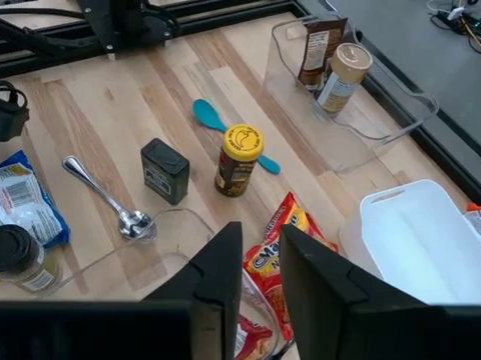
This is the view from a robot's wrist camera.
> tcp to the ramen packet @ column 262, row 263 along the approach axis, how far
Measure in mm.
Estimated 220 mm.
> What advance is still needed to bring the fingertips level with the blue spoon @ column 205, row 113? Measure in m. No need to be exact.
Still 0.44 m.
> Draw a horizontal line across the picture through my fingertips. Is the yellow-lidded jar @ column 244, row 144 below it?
No.
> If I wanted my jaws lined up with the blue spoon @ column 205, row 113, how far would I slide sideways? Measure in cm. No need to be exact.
5 cm to the left to line up with the blue spoon @ column 205, row 113.
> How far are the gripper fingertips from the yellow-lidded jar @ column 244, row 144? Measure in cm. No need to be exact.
The fingertips are 28 cm from the yellow-lidded jar @ column 244, row 144.
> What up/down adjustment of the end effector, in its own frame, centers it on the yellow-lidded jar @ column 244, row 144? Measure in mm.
The up/down offset of the yellow-lidded jar @ column 244, row 144 from the tool axis, in the gripper's own frame, is 39 mm down.
